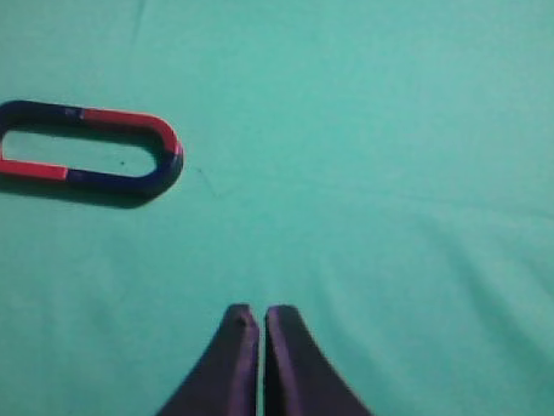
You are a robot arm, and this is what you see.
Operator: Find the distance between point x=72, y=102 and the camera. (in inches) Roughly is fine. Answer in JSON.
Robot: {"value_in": 20}
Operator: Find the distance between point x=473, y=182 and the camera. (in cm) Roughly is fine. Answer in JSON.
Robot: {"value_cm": 47}
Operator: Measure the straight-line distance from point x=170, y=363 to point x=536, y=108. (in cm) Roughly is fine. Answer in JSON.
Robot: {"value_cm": 35}
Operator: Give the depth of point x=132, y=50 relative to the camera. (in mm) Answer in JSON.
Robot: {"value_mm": 525}
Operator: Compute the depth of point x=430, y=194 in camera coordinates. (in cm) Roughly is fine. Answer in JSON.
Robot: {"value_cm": 47}
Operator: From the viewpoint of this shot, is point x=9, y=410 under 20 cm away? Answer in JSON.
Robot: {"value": false}
